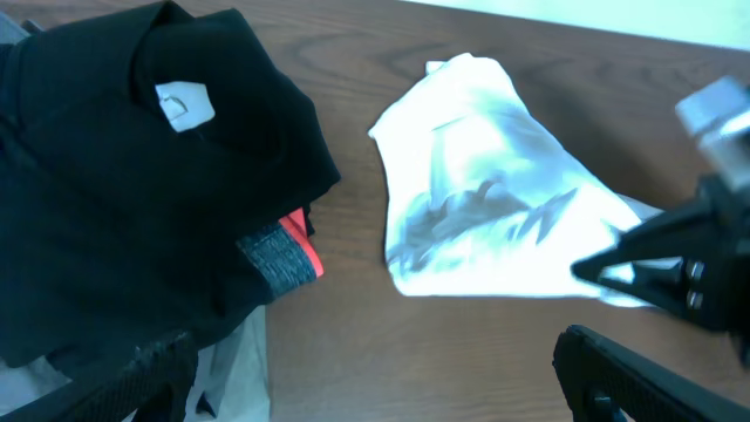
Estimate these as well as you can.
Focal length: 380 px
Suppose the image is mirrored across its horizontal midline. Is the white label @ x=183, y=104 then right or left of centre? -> left
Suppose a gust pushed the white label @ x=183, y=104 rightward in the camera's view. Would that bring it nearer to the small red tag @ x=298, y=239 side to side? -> yes
